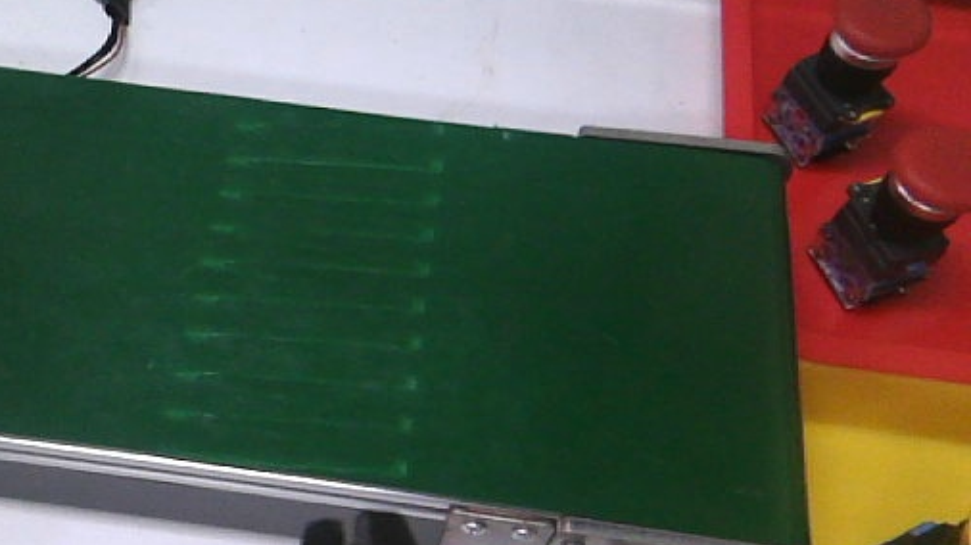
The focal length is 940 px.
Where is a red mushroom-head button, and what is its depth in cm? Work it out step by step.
Position in the image: (883, 20)
Edges: (835, 21), (929, 21)
Size in pixels = 929 - 835 = 94 px
Actual size ≈ 3.5 cm
Depth = focal length · actual size / size in pixels = 940 · 3.5 / 94 = 35.0 cm
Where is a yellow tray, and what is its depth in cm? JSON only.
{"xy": [887, 440], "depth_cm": 37.2}
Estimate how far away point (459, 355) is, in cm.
31.6
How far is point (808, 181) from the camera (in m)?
0.427
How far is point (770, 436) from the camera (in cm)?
30.3
